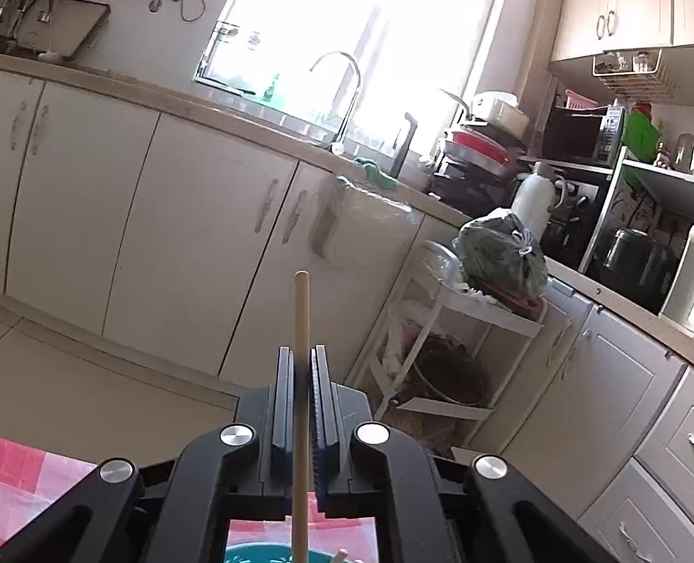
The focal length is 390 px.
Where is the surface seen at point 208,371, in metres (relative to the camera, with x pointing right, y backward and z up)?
(-0.401, -1.060, -0.269)

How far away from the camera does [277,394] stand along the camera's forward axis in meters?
0.096

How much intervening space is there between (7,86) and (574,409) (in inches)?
66.21

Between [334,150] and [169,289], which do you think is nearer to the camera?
[169,289]

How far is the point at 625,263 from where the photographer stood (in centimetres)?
92.0

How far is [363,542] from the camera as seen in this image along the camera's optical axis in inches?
13.66

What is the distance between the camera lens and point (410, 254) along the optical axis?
1038 mm

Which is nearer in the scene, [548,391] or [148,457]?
[148,457]

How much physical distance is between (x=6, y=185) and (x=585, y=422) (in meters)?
1.606

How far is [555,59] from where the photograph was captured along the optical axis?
4.422 ft

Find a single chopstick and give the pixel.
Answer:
[301,318]

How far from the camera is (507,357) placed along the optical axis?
1.034m

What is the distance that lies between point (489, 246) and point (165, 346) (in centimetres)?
89.8

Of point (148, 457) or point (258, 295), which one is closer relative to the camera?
point (148, 457)

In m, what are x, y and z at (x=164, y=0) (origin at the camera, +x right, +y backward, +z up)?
(-0.660, -1.062, 1.078)

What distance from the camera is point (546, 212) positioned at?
1118 mm

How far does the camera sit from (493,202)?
1355 mm

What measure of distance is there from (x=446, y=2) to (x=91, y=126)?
1.536m
